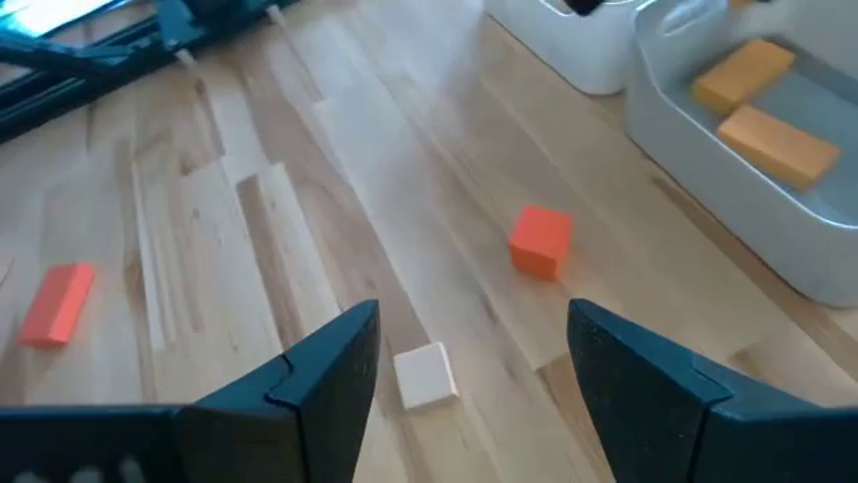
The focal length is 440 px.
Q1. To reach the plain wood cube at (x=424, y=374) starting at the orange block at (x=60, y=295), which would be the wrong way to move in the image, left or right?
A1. left

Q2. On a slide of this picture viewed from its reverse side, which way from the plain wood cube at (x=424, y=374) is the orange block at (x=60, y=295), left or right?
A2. right

